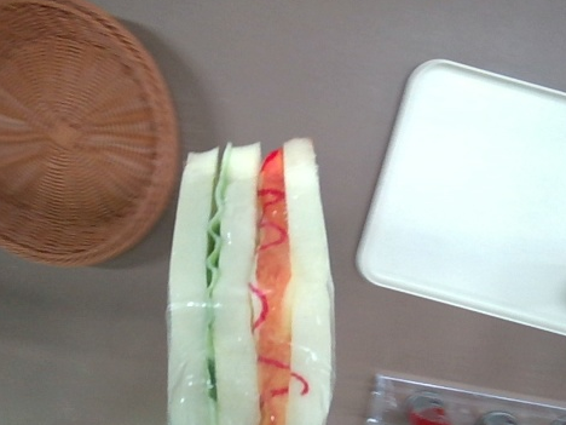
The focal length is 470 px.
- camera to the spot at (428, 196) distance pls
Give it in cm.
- It's about 54.1 cm away.
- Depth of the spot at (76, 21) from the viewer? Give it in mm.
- About 523 mm.
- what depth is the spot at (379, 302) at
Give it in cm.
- Its depth is about 56.8 cm.
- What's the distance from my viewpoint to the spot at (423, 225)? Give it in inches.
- Its depth is about 21.5 in.
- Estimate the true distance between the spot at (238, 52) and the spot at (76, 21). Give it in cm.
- Just about 17.0 cm.
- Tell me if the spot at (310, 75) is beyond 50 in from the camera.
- No.
